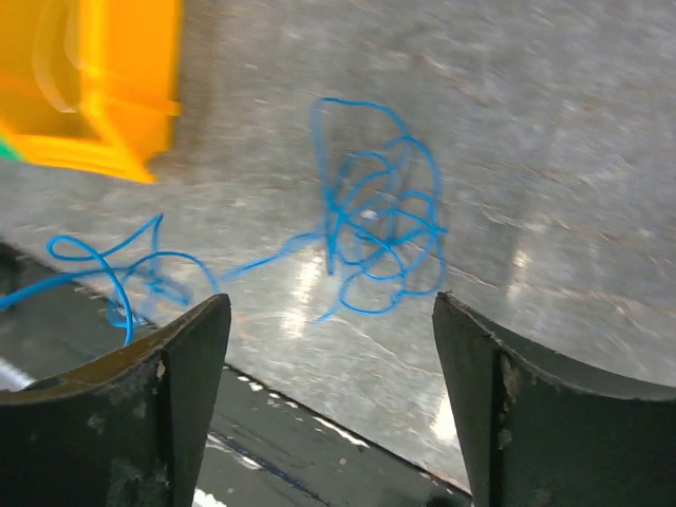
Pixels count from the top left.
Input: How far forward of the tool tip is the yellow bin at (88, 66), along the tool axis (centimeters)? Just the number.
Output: 15.6
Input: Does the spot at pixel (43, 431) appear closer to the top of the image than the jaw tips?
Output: no
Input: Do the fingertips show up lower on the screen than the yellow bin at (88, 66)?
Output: yes
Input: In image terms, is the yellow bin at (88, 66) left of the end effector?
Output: yes
